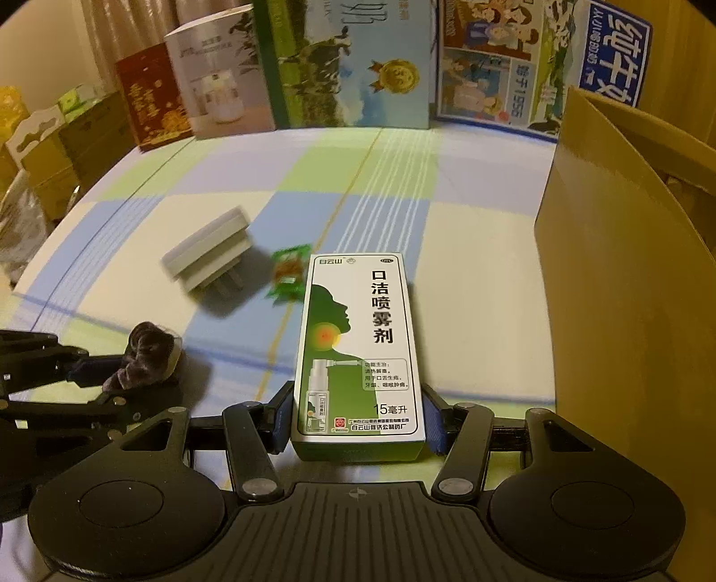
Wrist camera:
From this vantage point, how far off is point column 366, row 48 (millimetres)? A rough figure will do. 297 millimeters.
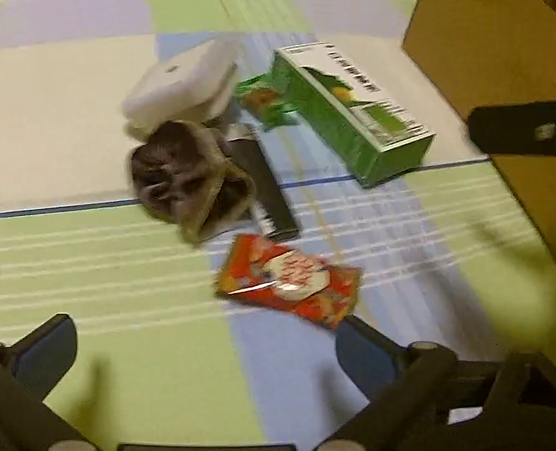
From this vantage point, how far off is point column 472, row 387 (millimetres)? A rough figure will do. 90 millimeters.
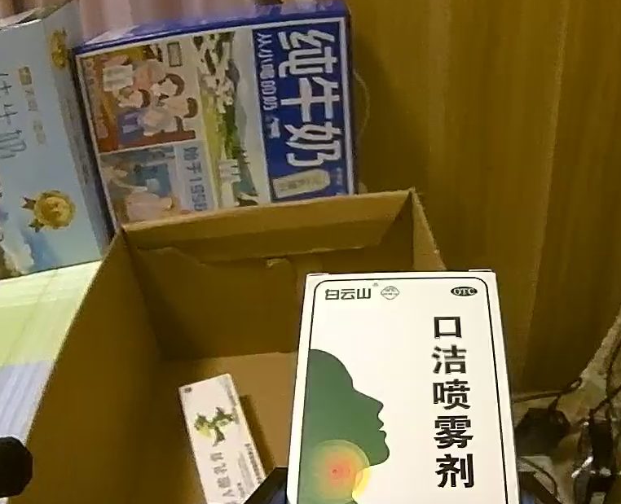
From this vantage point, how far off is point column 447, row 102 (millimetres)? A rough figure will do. 725 millimeters.
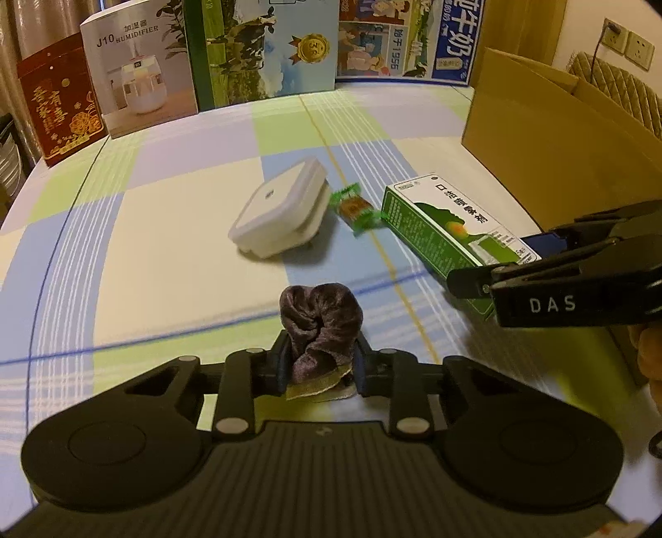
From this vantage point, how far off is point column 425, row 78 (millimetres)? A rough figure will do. 464 millimeters.
